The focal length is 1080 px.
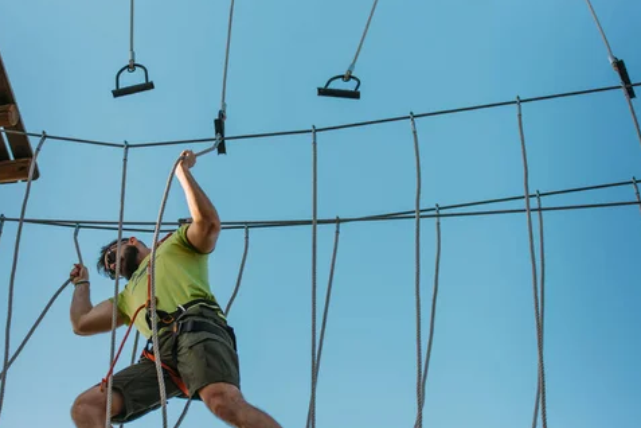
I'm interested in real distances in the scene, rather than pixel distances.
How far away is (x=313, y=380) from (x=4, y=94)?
109 inches

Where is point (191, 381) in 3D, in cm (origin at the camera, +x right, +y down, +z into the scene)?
(-42, 54, 347)

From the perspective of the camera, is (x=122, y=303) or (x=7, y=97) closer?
(x=122, y=303)

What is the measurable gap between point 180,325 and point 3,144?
2324mm

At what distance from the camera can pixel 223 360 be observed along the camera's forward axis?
3501mm

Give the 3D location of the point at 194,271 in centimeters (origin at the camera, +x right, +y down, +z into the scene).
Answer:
(-45, 21, 386)

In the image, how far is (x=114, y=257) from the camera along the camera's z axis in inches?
169

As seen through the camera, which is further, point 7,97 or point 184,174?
point 7,97

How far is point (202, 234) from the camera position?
3807 millimetres

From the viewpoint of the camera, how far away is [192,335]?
3.55 m

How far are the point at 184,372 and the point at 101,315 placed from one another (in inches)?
29.7

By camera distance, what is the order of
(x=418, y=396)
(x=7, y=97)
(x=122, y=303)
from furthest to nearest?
(x=7, y=97)
(x=122, y=303)
(x=418, y=396)

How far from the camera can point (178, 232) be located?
3935 mm

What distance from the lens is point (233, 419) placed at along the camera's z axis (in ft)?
10.7

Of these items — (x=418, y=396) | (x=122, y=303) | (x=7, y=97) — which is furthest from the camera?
(x=7, y=97)

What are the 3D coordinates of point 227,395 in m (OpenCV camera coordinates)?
(-0.29, 0.57, 3.36)

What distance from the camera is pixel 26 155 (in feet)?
18.2

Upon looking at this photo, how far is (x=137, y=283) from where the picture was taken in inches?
157

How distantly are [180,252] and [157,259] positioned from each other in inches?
3.7

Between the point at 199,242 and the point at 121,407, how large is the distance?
645 mm

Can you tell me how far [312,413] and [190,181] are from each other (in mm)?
946

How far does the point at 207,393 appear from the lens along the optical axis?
341cm

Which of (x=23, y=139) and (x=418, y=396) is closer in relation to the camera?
(x=418, y=396)
